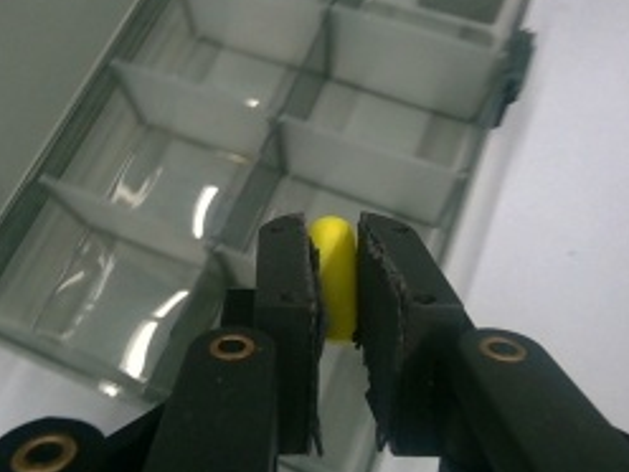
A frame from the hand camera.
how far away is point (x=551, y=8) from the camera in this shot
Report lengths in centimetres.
around 24.9 centimetres
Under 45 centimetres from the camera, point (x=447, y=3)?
yes
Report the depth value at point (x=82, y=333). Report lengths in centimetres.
around 19.7 centimetres
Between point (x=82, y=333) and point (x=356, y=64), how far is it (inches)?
around 5.8 inches
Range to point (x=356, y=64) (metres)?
around 0.219 metres
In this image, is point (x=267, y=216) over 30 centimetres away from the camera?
no
